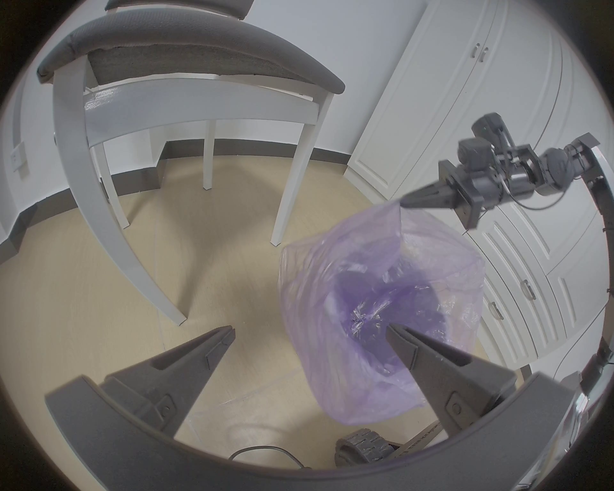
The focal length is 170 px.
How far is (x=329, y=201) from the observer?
0.80m

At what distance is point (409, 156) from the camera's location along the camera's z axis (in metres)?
0.70

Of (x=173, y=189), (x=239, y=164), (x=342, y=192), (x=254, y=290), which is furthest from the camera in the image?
(x=342, y=192)

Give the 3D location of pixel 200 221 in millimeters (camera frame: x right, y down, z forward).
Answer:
(-340, -80, 469)

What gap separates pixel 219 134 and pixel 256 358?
37.79 inches

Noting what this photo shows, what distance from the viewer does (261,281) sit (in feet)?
1.37

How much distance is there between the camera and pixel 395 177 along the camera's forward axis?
31.61 inches

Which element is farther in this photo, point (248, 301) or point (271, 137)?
point (271, 137)

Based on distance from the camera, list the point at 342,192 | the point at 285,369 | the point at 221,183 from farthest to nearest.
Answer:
the point at 342,192
the point at 221,183
the point at 285,369

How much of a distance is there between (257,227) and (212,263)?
191mm

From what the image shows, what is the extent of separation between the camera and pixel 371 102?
907 millimetres

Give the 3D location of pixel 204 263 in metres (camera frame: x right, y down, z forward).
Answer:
(-0.268, 0.046, 0.390)

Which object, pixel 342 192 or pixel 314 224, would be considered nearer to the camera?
pixel 314 224

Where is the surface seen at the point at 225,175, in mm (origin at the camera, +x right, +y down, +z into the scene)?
(-366, -319, 668)

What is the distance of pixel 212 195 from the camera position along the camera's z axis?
22.03 inches

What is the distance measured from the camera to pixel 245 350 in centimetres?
29.8

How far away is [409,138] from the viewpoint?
2.198ft

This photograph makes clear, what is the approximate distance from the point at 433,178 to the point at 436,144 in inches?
6.54

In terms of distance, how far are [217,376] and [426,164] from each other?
1.07 m

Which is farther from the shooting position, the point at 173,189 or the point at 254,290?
the point at 173,189

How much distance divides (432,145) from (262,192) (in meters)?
0.83

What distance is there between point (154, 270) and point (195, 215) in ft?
0.73

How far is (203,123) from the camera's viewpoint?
1.977 feet
